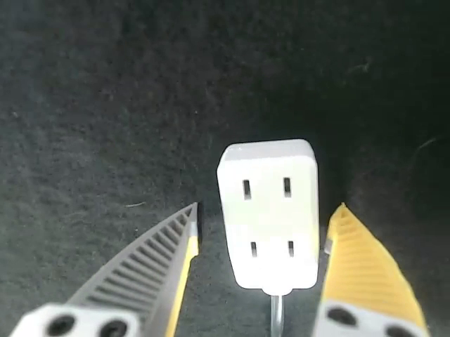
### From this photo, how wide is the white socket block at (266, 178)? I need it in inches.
About 1.1 inches across.

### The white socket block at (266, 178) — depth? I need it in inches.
About 3.8 inches from the camera.

